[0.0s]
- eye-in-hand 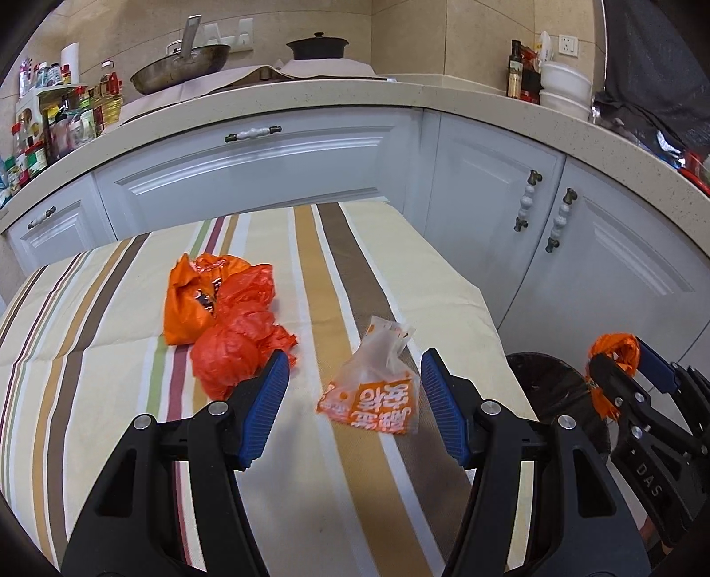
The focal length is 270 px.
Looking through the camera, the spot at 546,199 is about 14.2 in away.
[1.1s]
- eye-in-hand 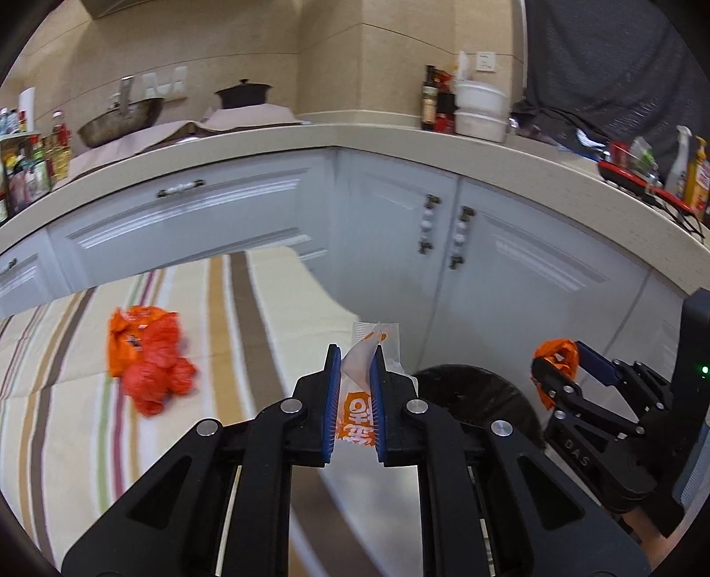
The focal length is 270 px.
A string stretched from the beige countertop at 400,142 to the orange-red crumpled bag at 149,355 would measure 20.0 in.
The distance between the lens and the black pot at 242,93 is 25.5 in.
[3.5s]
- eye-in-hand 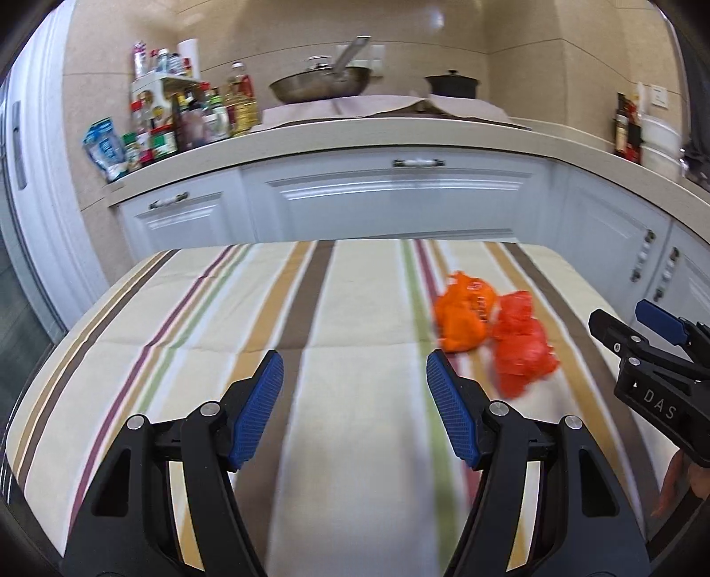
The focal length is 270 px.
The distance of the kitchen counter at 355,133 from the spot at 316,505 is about 22.7 in.
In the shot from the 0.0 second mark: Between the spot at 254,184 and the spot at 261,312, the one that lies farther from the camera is the spot at 254,184.
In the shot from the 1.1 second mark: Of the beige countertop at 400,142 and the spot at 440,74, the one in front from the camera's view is the beige countertop at 400,142.
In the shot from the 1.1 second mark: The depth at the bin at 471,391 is 17.4 in.
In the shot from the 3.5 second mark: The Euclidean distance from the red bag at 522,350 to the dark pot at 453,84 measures 33.7 in.
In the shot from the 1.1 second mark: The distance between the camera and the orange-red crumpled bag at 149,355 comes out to 6.6 in.
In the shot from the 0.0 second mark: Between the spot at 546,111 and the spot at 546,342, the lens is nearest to the spot at 546,111.
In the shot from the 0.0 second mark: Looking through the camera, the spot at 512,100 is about 12.8 in away.
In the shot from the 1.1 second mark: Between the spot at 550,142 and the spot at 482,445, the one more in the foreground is the spot at 482,445.
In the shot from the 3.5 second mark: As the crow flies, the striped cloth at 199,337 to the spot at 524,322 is 11.8 in.
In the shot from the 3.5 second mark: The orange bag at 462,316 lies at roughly 7.8 in from the camera.
